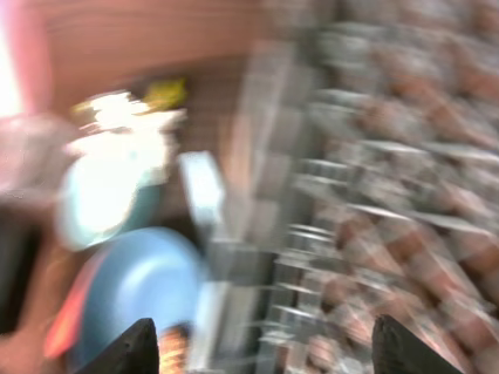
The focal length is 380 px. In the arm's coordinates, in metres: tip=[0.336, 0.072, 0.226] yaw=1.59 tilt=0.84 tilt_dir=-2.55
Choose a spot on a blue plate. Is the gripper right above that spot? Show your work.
Blue plate: pixel (150, 274)
Spot straight below the gripper: (425, 320)
Gap right in the image: about -0.291 m
Gap up in the image: about 0.043 m
Image right, in the arm's axes = (cos(yaw), sin(yaw)) = (cos(1.59), sin(1.59)) = (-0.019, 1.000)
Image up, in the arm's axes = (-sin(yaw), cos(yaw)) = (-1.000, -0.019)
Move = gap right * image right + gap up * image up = -0.291 * (-0.019, 1.000) + 0.043 * (-1.000, -0.019) = (-0.037, -0.292) m
Target = tip + move = (0.336, 0.072) + (-0.037, -0.292) = (0.299, -0.220) m
Distance to move = sqrt((-0.037)^2 + (-0.292)^2) = 0.294 m
Lined up (within 0.02 m)? 0.294 >= 0.02, so no
